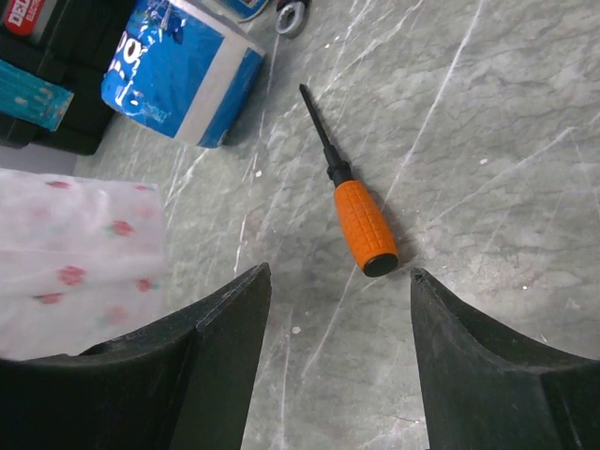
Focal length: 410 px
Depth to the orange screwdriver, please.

About 23.8 cm

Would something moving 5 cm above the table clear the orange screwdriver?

Yes

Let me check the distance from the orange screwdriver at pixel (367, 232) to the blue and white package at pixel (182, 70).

About 20.6 cm

